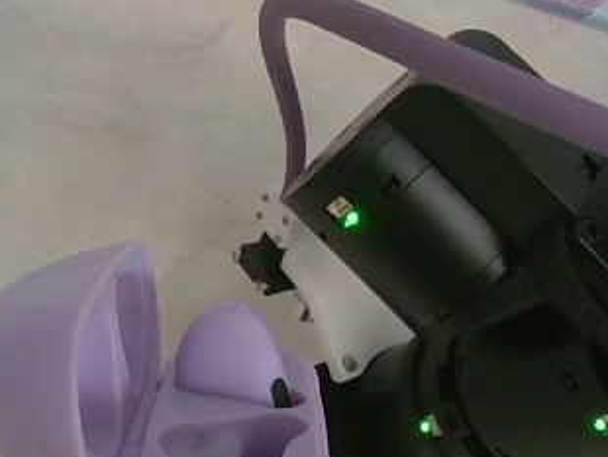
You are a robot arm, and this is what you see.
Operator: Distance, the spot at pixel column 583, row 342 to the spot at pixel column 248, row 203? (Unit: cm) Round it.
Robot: 26
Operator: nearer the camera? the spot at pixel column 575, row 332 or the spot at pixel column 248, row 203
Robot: spot at pixel column 575, row 332
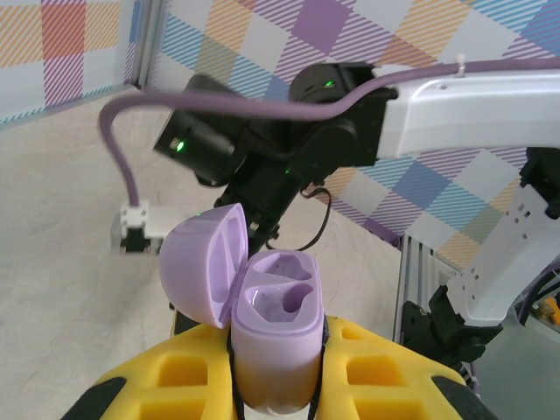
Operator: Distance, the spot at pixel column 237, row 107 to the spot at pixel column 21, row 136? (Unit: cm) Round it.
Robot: 50
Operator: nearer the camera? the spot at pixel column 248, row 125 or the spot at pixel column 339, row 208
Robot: spot at pixel column 248, row 125
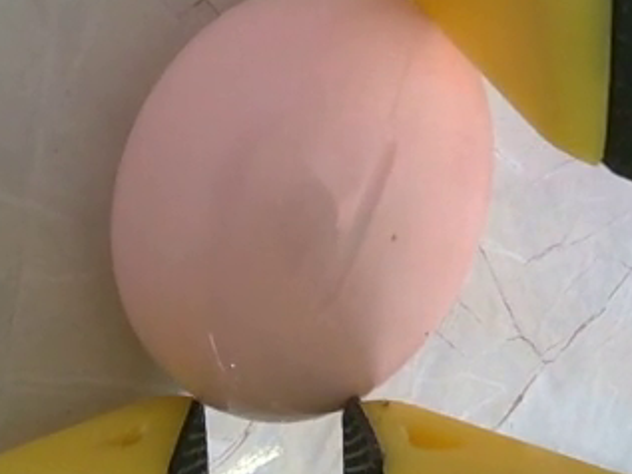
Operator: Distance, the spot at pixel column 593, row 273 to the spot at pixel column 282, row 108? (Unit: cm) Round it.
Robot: 12
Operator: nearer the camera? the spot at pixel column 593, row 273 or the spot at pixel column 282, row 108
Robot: spot at pixel column 282, row 108
